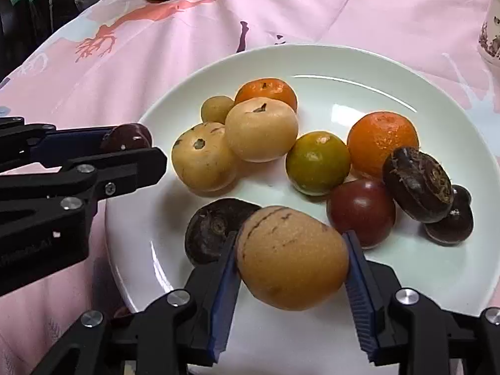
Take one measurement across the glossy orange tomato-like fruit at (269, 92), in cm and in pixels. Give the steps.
Physical size ≈ 4.0 cm
Opposite edges: (240, 89), (295, 96)
Apparent size = √((295 − 240)² + (96 − 89)²) = 55 px
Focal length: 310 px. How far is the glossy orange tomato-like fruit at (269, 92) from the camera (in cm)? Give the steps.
Distance = focal length × physical size ÷ apparent size = 310 × 4.0 ÷ 55 = 22.5 cm
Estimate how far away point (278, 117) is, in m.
0.166
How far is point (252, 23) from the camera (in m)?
0.332
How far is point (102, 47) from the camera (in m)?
0.338
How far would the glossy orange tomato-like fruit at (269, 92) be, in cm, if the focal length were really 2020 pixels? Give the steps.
Distance = focal length × physical size ÷ apparent size = 2020 × 4.0 ÷ 55 = 146.9 cm
